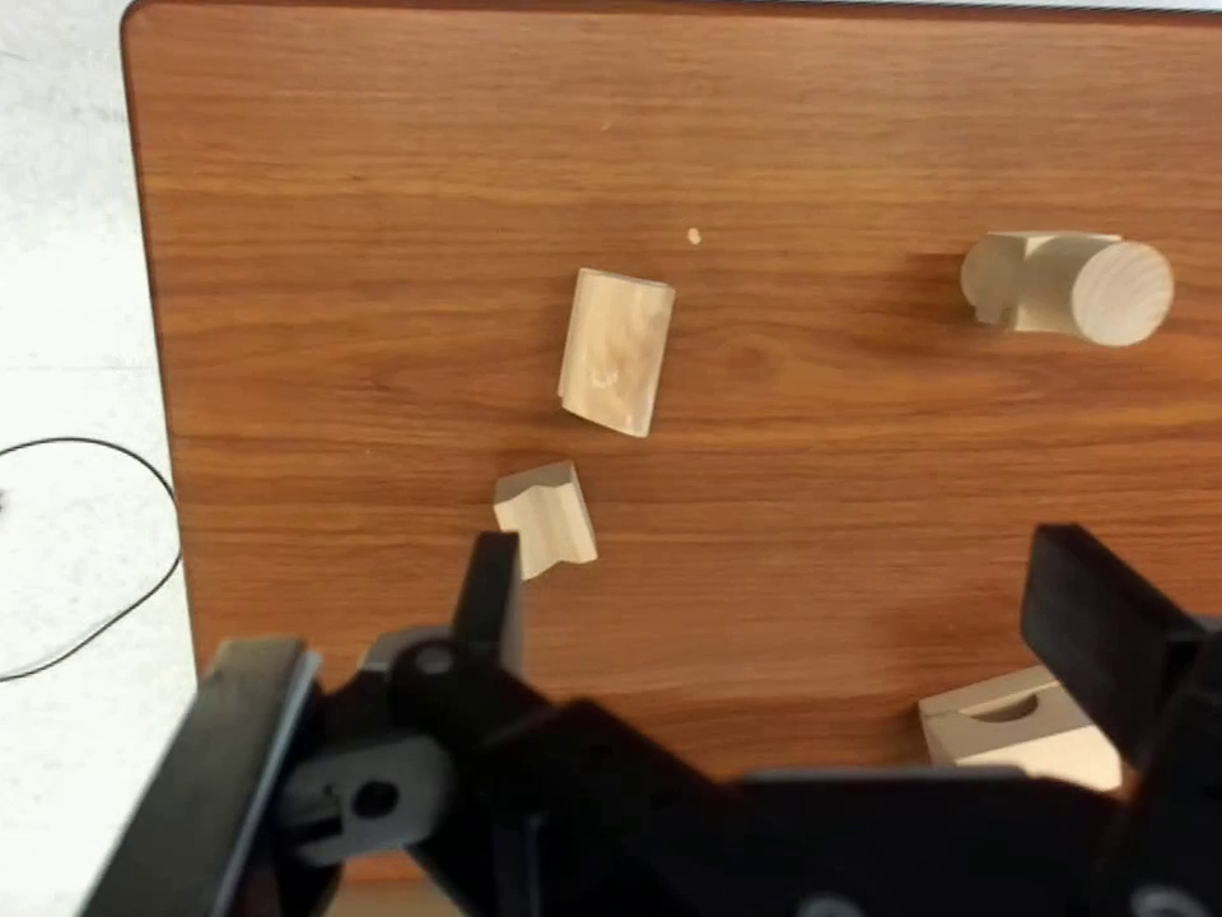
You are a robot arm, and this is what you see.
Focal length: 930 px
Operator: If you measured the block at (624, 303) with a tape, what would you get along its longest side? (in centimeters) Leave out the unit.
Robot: 4.9
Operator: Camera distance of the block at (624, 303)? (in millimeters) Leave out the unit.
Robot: 300
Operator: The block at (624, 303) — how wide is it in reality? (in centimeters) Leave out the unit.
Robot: 3.3
